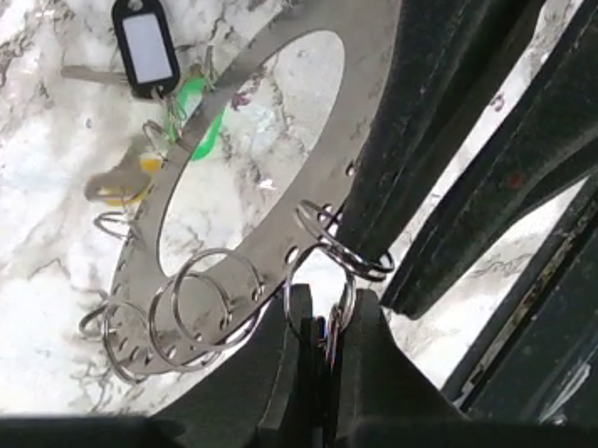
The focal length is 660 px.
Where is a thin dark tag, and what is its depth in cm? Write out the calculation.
Location: (152, 71)
Opposite edges: (119, 51), (171, 37)
Apparent span = √((171 − 119)² + (51 − 37)²) = 54 px
True span ≈ 2.3 cm
Depth = focal length × true span / apparent span = 660 × 2.3 / 54 = 28.1 cm
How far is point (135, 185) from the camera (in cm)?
31.8
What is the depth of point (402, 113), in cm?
10.4
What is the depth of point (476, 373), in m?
0.444
